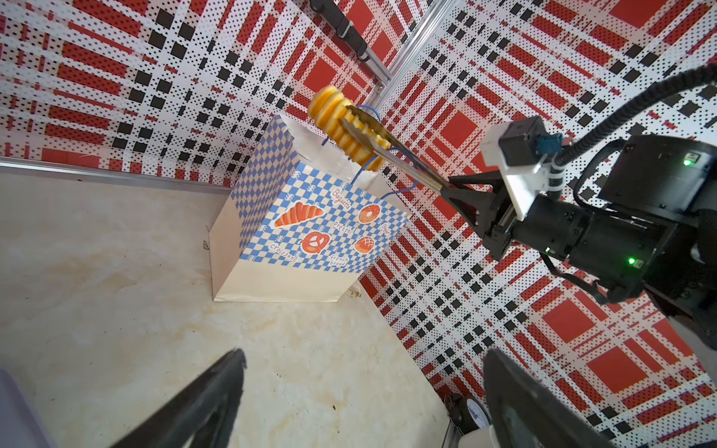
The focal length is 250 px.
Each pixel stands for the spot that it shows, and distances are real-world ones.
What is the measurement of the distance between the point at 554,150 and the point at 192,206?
1.997 ft

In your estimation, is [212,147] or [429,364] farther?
[429,364]

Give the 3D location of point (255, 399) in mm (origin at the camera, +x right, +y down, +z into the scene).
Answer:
(-155, 240, 362)

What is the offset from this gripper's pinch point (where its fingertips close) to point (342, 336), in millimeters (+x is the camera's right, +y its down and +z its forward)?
(-45, 188, 459)

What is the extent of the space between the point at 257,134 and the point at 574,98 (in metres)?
0.738

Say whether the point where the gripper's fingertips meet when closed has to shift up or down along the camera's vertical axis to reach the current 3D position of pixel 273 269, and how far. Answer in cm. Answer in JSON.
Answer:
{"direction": "down", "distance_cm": 2.8}

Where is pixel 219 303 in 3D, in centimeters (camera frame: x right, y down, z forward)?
(-24.3, 13.1, 42.3)

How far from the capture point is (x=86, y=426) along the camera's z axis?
0.821 ft

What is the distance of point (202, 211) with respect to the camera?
535mm

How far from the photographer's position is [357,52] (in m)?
0.585

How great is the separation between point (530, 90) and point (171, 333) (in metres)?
0.828

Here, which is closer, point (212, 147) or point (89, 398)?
point (89, 398)

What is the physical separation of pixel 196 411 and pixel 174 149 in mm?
628

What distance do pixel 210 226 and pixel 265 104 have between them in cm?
28.9

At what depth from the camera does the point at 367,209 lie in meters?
0.450

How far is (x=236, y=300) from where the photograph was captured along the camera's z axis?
443mm

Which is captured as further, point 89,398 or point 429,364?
point 429,364

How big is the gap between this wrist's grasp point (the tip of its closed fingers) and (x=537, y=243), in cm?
25.5

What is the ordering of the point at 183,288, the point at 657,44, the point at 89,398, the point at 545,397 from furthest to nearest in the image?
the point at 657,44
the point at 183,288
the point at 89,398
the point at 545,397

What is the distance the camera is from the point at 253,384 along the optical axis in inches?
14.69

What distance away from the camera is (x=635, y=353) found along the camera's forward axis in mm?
506

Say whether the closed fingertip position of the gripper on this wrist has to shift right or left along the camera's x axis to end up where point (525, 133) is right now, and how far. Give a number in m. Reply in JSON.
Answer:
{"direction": "right", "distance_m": 0.137}

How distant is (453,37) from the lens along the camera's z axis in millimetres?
679

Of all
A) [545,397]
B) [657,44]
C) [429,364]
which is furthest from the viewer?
[429,364]

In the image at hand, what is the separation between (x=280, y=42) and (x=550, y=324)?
2.688 ft

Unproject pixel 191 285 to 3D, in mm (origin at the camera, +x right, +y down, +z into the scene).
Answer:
(-283, 99, 414)

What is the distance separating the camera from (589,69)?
0.541 m
